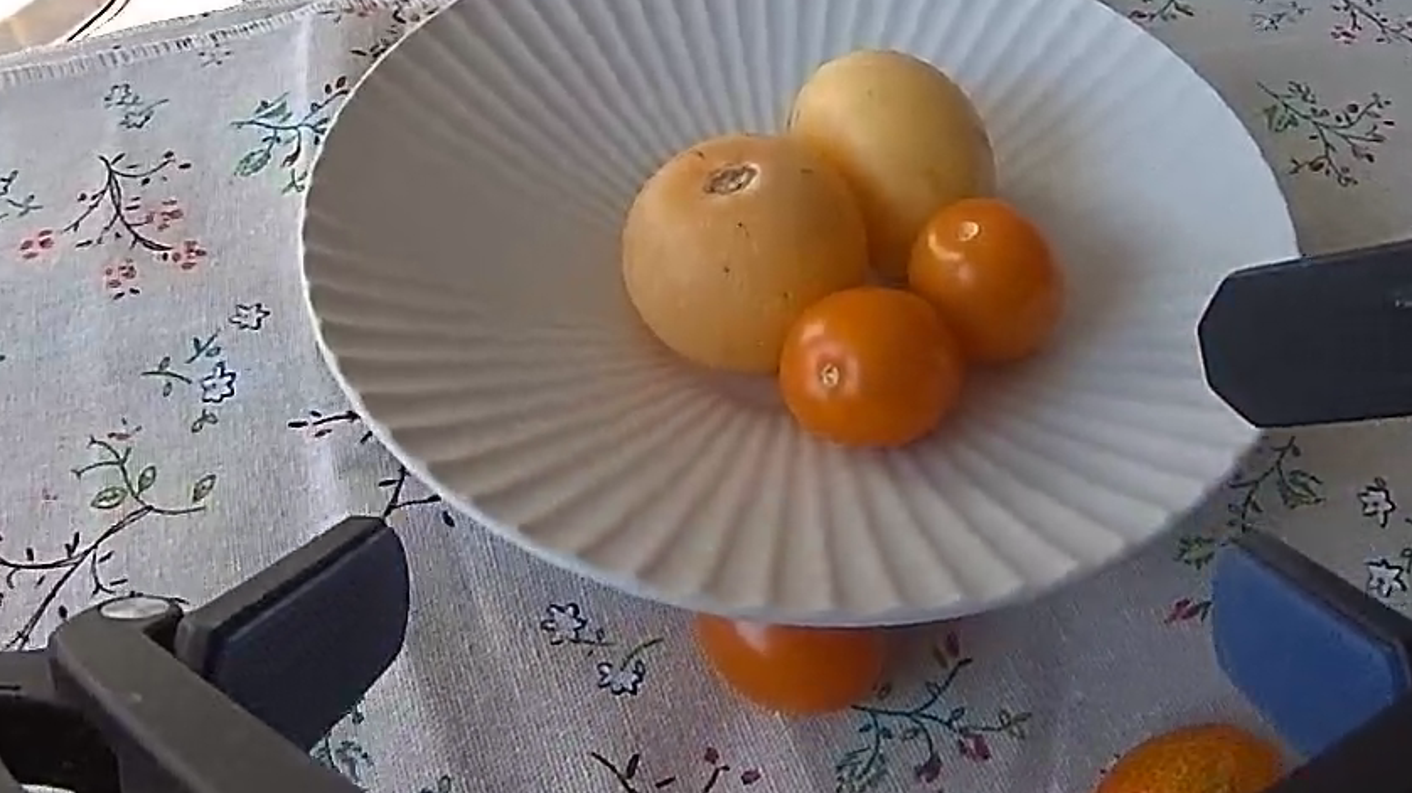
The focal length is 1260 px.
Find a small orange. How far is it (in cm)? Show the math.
Position in the image: (873, 361)
Edges: (779, 367), (962, 367)
Apparent span = 962 - 779 = 183 px
Actual span ≈ 3.6 cm
Depth = focal length · actual span / apparent span = 1260 · 3.6 / 183 = 24.8 cm
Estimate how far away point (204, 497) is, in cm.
23.4
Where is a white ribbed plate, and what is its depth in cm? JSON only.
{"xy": [472, 186], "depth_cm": 27.6}
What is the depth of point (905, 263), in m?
0.27
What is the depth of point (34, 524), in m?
0.22
